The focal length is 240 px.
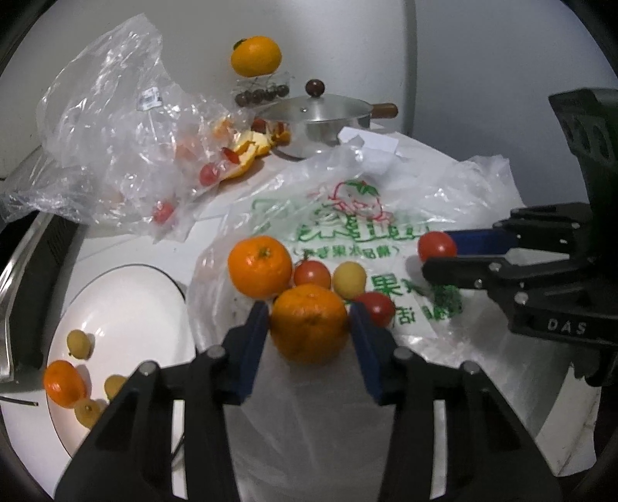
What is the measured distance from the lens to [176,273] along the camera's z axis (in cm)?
19.3

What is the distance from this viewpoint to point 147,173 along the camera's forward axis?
0.204m

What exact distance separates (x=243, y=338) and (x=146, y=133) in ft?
0.833

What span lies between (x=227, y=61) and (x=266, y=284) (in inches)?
20.52

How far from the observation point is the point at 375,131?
0.391 m

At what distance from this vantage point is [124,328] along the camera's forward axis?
144mm

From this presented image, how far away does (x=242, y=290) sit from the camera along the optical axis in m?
0.147

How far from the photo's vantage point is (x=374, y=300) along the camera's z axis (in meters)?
0.132

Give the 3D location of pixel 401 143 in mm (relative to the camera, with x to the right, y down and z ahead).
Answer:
(159, -180, 350)

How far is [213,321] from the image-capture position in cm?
11.4

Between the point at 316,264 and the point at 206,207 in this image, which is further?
the point at 206,207

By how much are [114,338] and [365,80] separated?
796 millimetres

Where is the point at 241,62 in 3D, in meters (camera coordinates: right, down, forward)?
(-0.120, -0.339, 0.319)

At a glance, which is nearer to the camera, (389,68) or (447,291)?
(447,291)

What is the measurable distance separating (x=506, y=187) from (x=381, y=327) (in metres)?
0.219

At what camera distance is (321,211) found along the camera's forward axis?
212 millimetres

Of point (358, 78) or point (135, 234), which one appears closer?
point (135, 234)
